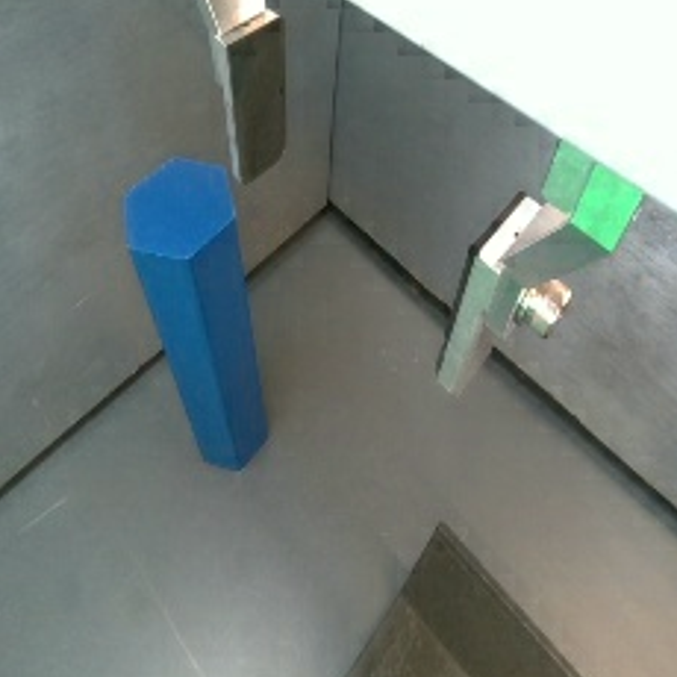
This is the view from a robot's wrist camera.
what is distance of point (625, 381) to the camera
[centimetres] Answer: Approx. 30.4 centimetres.
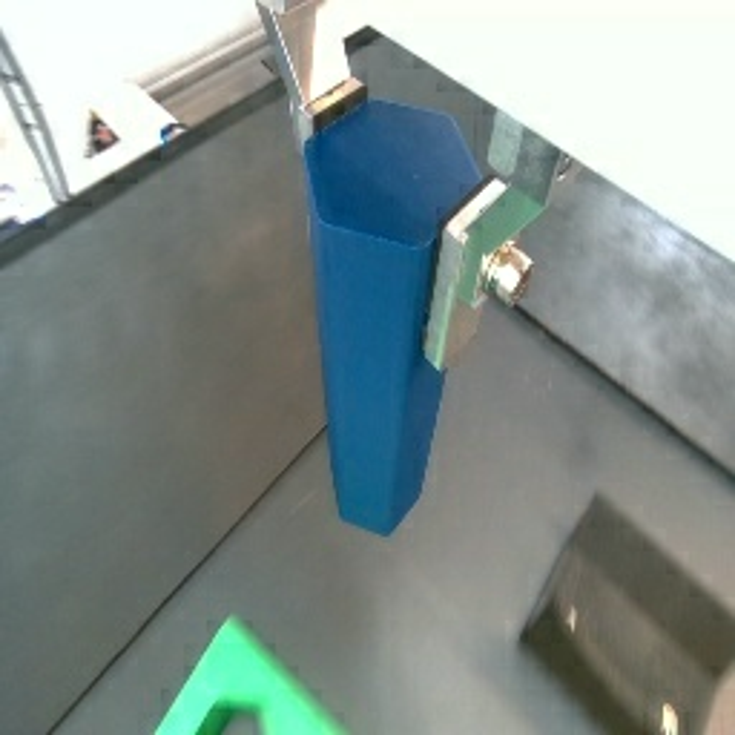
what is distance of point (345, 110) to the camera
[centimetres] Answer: Approx. 13.9 centimetres.
